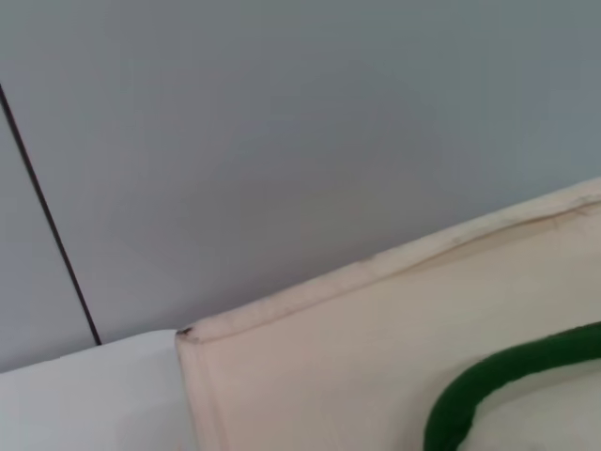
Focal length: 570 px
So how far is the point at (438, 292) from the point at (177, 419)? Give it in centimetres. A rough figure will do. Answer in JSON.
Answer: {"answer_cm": 15}
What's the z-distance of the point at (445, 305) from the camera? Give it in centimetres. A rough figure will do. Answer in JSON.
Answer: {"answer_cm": 29}
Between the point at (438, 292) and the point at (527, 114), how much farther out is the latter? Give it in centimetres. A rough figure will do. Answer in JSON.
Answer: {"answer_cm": 6}
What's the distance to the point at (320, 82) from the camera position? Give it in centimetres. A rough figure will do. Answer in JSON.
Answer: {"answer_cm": 30}
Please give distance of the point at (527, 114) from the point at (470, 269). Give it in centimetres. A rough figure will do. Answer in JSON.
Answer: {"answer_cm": 12}
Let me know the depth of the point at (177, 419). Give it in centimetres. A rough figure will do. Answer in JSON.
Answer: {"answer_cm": 30}
